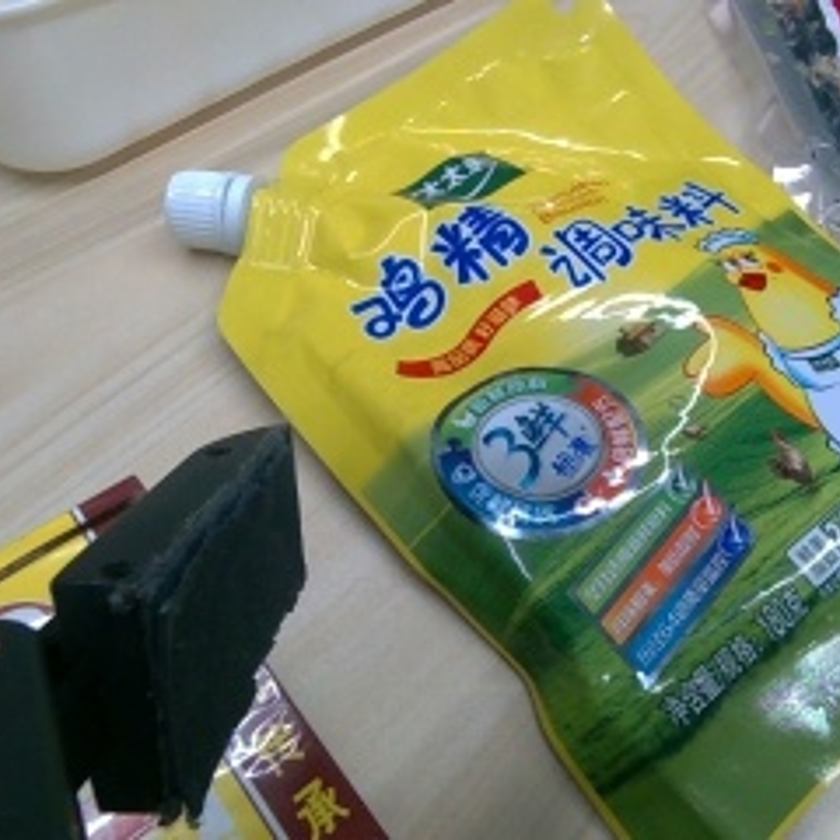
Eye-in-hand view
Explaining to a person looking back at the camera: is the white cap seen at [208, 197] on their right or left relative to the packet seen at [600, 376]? right
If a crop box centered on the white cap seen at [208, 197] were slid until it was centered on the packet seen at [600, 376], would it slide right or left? right
